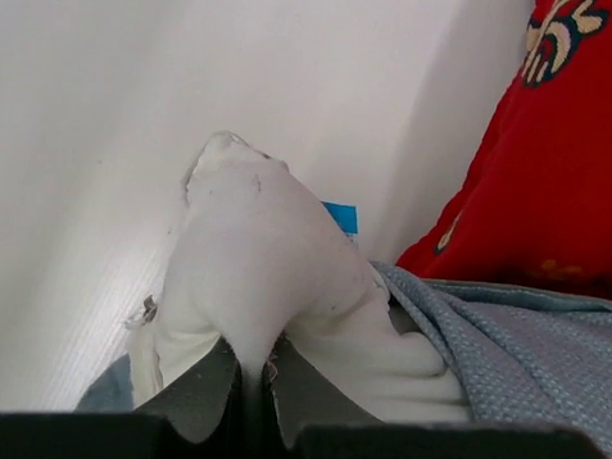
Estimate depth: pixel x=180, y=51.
0.407 meters

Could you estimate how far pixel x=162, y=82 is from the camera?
0.402 meters

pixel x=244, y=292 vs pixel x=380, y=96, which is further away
pixel x=380, y=96

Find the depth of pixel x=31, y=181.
0.395 meters

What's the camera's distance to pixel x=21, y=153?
0.401 meters

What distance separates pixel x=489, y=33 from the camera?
0.386 meters

